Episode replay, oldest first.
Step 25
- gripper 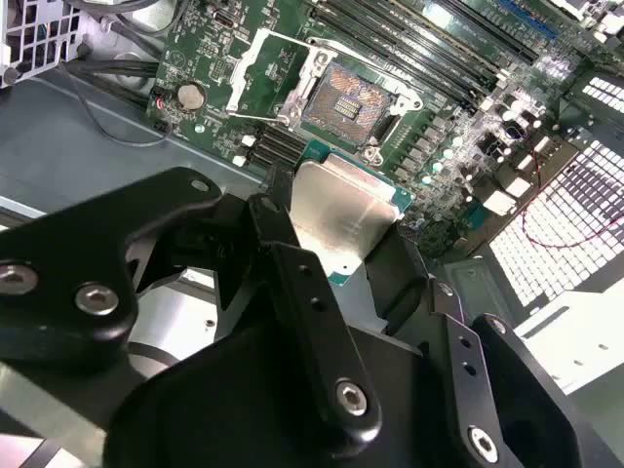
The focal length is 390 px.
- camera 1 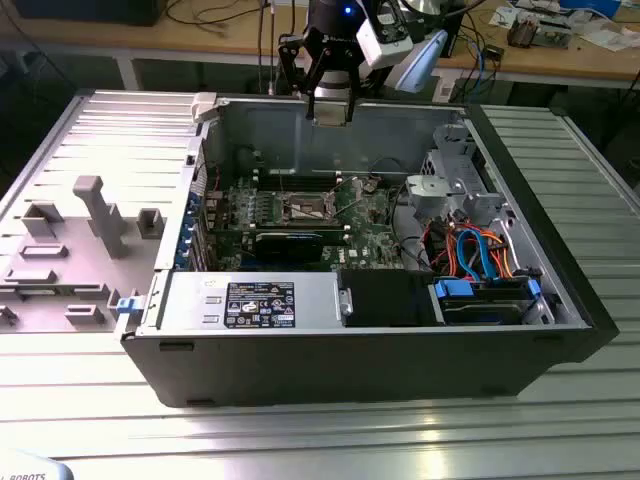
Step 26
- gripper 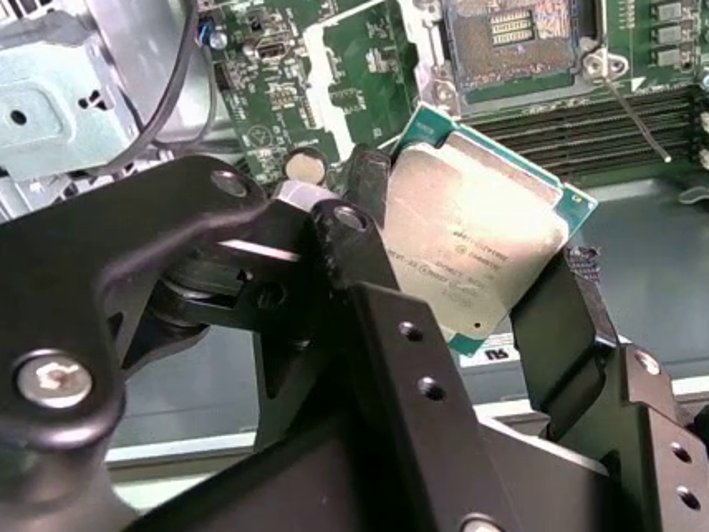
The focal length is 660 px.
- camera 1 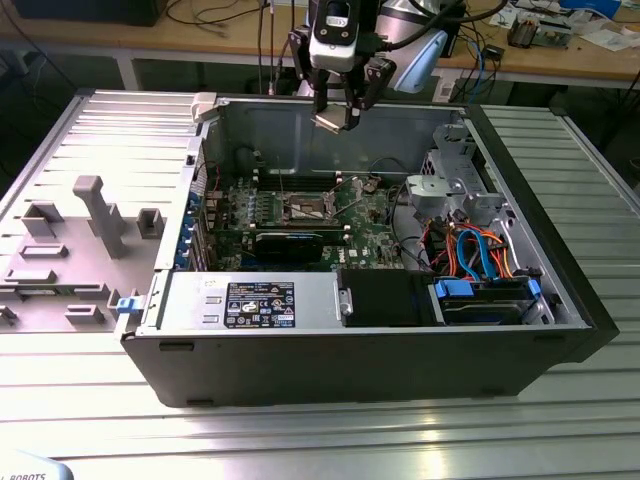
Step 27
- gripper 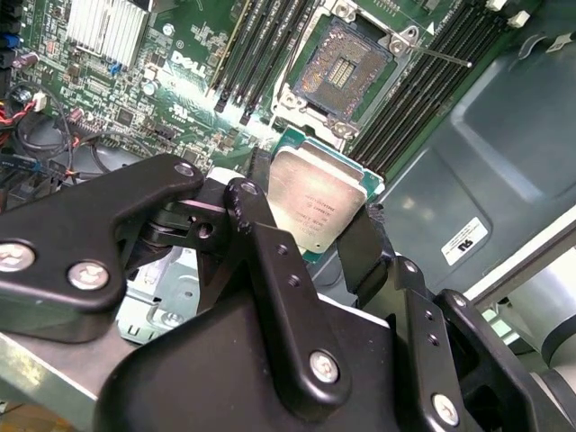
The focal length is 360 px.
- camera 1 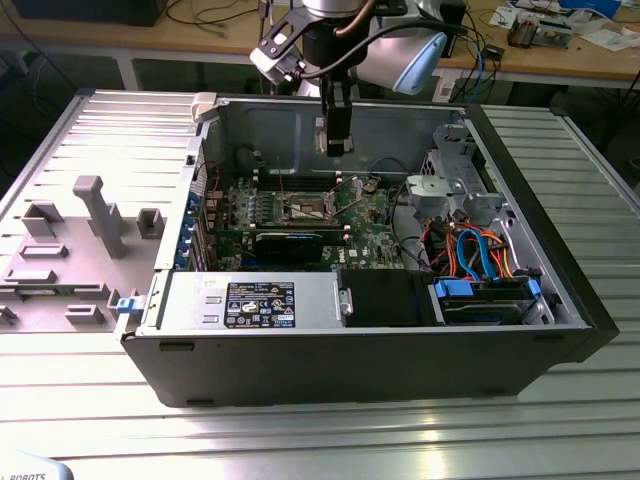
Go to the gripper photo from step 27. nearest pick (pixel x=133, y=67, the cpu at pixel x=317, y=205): The cpu at pixel x=317, y=205
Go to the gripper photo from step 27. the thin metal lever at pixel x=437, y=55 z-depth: 25 centimetres
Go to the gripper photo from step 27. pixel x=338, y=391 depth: 6 centimetres
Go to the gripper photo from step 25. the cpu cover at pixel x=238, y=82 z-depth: 25 centimetres
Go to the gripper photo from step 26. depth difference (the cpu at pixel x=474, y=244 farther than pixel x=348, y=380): 6 centimetres
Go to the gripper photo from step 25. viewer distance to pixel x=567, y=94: 29 centimetres
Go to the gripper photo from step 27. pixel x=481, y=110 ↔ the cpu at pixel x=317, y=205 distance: 18 centimetres
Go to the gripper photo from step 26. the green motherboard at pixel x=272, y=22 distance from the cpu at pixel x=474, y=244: 20 centimetres
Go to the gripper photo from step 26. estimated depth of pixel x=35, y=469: 6 centimetres
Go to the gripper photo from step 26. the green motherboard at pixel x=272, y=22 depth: 30 centimetres
